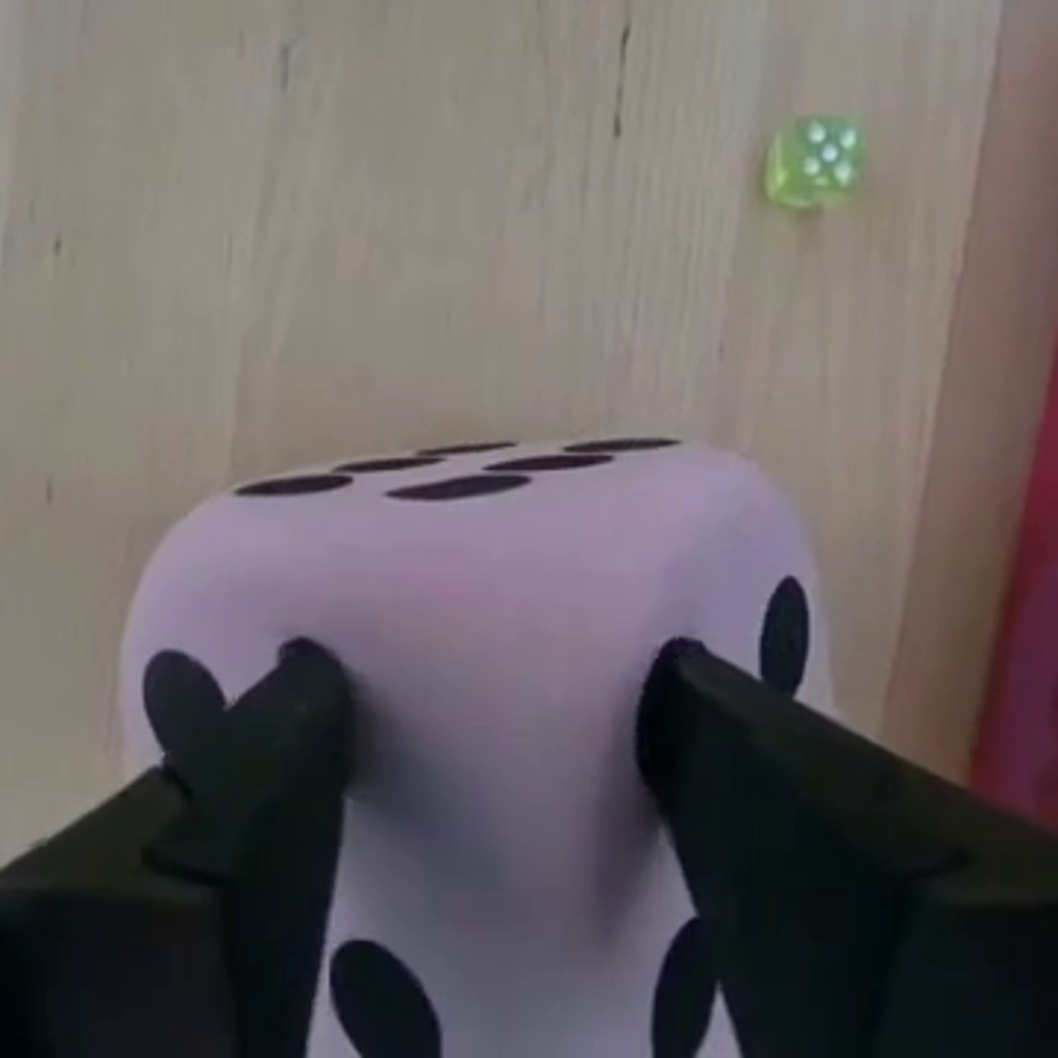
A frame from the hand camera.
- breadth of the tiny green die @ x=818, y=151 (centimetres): 2
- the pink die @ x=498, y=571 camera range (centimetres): 10
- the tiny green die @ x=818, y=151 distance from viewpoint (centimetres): 18
